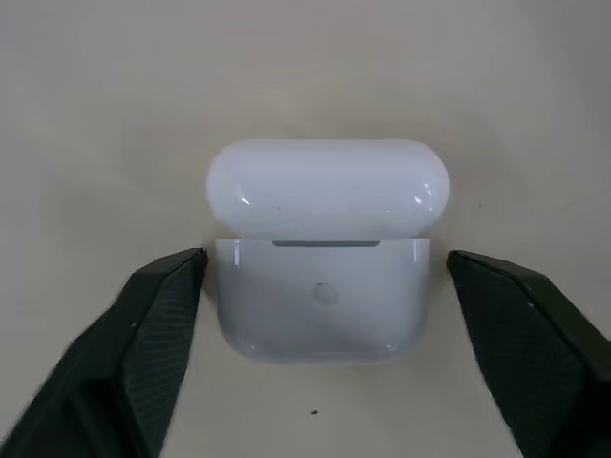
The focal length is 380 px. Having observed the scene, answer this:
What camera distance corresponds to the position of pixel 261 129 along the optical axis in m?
0.105

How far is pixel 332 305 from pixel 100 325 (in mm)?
46

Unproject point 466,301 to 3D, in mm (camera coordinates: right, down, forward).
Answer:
(41, 18, 96)

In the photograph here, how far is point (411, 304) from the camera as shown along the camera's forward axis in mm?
87

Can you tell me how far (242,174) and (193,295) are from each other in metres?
0.038

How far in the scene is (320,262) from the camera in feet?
0.277

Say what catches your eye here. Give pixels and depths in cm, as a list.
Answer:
- white case (325, 286): 8.5 cm

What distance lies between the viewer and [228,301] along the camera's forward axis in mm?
89

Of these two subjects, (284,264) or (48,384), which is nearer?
(48,384)

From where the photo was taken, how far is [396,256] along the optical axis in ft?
0.280

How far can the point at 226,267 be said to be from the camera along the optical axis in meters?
0.088

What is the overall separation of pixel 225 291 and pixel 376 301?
35mm

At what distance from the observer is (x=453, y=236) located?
102mm

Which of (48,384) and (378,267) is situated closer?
(48,384)

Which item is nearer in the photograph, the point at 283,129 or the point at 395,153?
the point at 395,153

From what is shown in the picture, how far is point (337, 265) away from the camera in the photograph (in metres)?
0.084

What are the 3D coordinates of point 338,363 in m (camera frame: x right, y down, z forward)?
(0.008, 0.032, 0.092)
